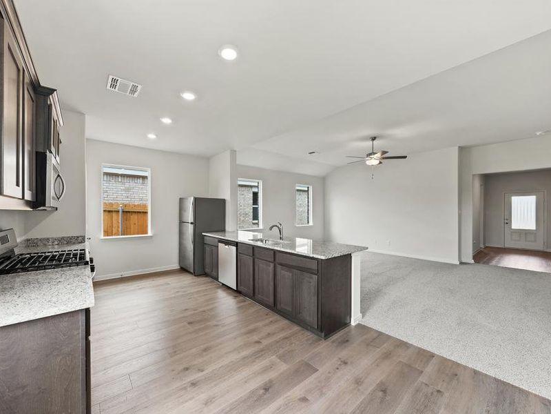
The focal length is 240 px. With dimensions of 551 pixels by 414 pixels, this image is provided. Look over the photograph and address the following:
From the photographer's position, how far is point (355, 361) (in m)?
2.17

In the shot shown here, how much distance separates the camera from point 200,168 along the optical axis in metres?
5.74

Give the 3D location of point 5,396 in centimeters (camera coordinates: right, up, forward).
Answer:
(-109, -76, 98)

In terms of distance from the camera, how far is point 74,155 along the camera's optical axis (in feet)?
10.3

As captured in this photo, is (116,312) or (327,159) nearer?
(116,312)

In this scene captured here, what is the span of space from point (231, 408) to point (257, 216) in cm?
566

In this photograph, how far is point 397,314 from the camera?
307 centimetres

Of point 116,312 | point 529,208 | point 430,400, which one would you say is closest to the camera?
point 430,400

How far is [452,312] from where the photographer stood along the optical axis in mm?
3122

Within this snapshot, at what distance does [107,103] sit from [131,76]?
32.9 inches

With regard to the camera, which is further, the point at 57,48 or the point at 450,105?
the point at 450,105

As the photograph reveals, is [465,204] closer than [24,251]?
No

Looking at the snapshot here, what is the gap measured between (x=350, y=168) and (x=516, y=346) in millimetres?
6278

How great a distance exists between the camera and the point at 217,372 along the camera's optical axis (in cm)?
203

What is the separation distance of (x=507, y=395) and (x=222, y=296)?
10.5 ft

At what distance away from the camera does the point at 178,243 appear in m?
5.45

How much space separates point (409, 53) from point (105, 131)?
14.3 feet

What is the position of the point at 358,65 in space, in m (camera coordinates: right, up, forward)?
(0.74, 1.26, 2.16)

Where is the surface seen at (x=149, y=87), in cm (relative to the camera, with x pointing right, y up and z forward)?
(-134, 126, 257)

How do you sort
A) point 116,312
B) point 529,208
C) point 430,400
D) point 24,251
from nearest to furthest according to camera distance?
1. point 430,400
2. point 24,251
3. point 116,312
4. point 529,208

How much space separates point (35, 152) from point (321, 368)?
274 centimetres

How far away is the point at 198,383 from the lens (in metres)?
1.90

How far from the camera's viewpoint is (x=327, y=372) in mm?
2015
